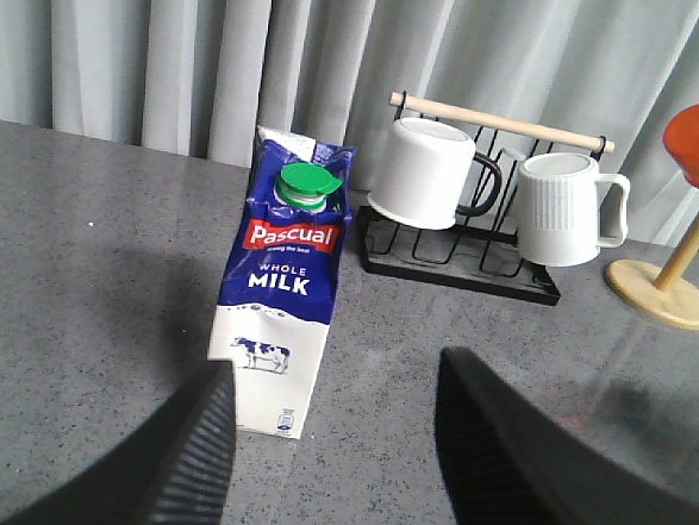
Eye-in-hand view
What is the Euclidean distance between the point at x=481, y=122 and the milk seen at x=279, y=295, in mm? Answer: 348 millimetres
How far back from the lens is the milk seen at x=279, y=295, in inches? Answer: 14.2 inches
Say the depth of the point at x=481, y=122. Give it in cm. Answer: 60.6 centimetres
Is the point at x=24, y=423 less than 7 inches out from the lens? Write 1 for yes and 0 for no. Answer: 0
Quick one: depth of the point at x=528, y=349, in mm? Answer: 583 millimetres
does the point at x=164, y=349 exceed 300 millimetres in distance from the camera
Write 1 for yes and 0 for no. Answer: 1
